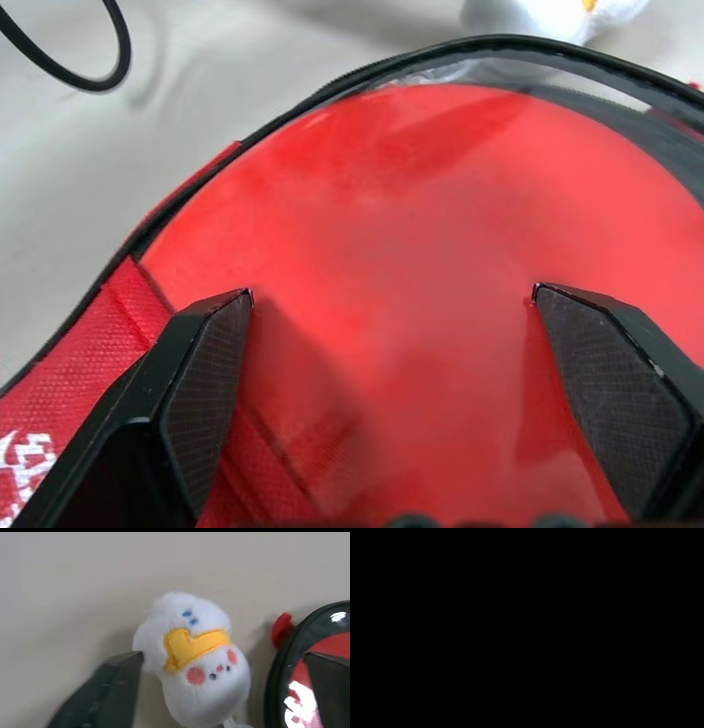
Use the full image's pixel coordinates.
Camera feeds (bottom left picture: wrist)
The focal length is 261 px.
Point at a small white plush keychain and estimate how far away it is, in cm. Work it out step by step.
Pixel: (194, 667)
Endpoints: (166, 703), (247, 662)
Apparent size = sqrt((247 - 166)^2 + (703 - 662)^2) = 91 px
Real size: about 4.4 cm
Depth = focal length * real size / apparent size = 261 * 4.4 / 91 = 12.6 cm
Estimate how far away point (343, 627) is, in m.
0.174
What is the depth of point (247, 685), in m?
0.128
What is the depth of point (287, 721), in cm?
13.5
